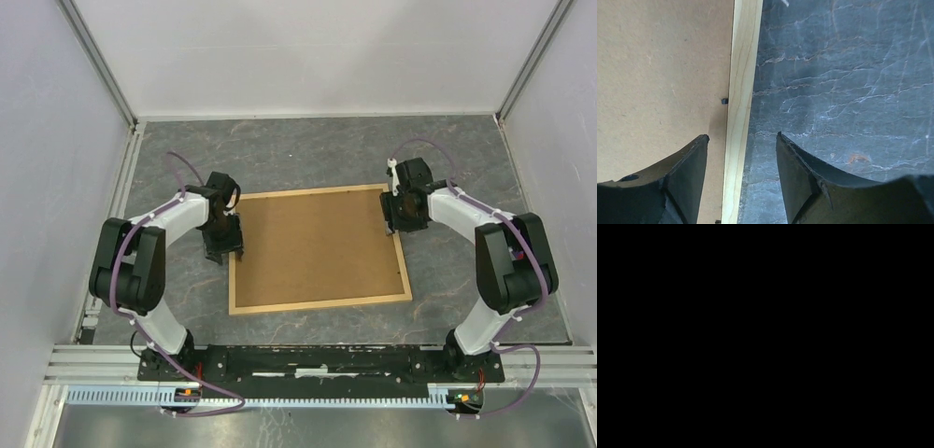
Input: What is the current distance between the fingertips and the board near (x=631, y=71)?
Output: 3.5 inches
